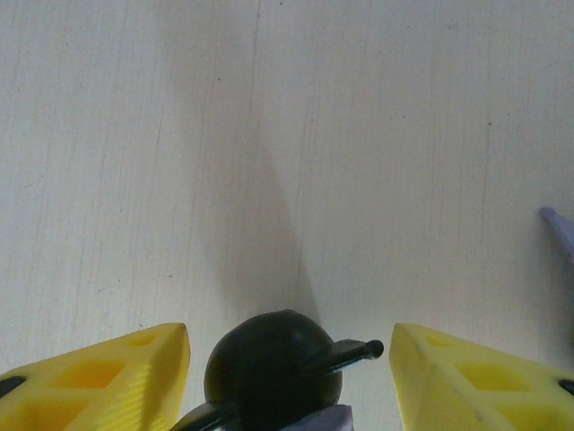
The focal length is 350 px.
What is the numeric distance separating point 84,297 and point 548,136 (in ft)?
0.592

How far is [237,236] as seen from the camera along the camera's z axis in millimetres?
130

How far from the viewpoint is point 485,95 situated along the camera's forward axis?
12.8 cm

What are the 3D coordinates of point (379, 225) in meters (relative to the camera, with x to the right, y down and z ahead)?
(0.034, 0.004, 0.127)

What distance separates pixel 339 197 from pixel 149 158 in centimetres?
7.4

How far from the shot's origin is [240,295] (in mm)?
128

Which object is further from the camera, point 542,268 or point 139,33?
point 139,33

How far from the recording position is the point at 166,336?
8.1 cm

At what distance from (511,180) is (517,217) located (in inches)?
0.52

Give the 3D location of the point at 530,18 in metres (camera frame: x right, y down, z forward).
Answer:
(0.090, -0.073, 0.129)

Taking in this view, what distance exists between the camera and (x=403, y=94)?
0.427ft

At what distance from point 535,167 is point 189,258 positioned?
129 mm

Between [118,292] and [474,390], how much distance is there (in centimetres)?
11.9

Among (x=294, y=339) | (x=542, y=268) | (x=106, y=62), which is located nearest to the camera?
(x=294, y=339)

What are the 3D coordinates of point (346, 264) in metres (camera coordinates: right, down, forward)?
(0.022, 0.017, 0.126)

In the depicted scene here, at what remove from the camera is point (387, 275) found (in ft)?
0.409

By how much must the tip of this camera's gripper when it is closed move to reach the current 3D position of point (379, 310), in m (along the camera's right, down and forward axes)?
(0.032, 0.000, 0.030)

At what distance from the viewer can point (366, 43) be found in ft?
0.437

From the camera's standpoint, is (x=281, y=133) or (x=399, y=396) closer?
(x=399, y=396)

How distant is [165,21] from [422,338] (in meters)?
0.146

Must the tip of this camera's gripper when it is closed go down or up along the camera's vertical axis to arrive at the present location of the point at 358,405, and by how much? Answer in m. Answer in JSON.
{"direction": "down", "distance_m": 0.032}

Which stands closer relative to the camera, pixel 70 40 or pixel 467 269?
pixel 467 269

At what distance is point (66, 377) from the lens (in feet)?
0.221

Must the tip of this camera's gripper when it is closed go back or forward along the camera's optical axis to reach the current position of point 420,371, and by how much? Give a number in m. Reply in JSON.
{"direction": "back", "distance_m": 0.019}

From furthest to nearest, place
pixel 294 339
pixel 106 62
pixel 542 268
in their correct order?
pixel 106 62 → pixel 542 268 → pixel 294 339

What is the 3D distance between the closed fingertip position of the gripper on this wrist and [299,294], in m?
0.033

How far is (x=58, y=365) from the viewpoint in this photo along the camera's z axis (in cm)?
6.8
